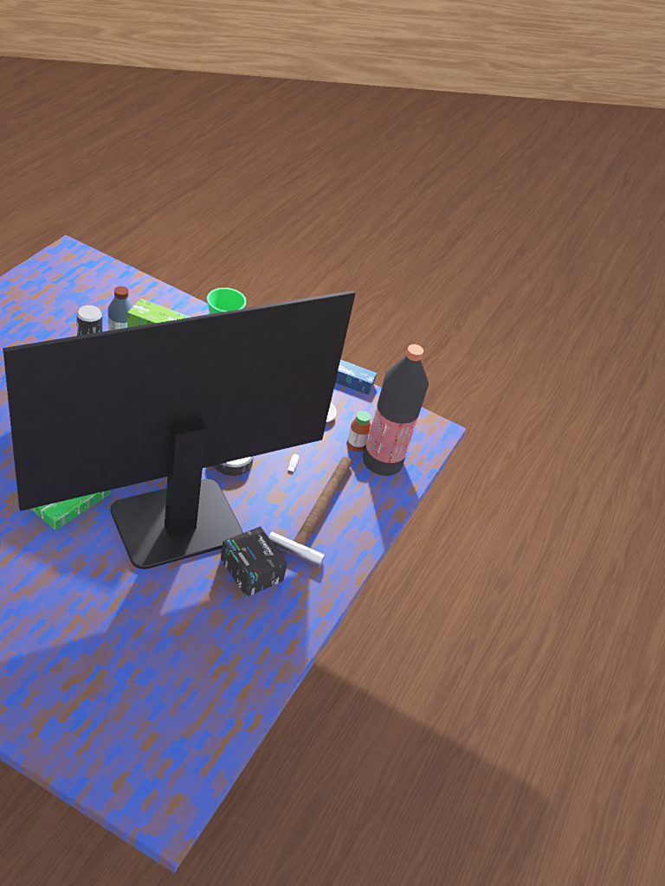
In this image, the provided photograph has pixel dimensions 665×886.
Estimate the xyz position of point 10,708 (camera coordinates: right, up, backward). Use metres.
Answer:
(-0.510, -0.421, -1.510)

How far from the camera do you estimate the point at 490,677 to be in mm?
2512

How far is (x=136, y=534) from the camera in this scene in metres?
1.778

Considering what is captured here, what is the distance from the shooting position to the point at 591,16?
4846mm

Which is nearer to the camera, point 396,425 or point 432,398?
point 396,425

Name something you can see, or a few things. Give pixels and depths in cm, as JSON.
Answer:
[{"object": "monitor", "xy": [171, 414], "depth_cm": 159.8}, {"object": "bottle", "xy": [358, 432], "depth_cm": 200.0}]

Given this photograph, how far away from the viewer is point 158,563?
1.741 meters

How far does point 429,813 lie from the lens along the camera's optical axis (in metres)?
2.221

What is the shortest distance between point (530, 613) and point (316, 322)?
4.618 feet

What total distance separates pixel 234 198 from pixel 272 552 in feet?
8.268

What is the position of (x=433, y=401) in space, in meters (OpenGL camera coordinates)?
(0.344, 0.140, -3.247)

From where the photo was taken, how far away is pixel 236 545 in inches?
68.49

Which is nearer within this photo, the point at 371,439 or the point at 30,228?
the point at 371,439

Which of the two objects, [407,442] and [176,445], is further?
[407,442]

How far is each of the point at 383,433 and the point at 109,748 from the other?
0.801 m

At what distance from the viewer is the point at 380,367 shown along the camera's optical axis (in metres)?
3.329

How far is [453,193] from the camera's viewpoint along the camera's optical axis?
4263 mm

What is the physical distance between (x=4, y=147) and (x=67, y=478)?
2.797 m
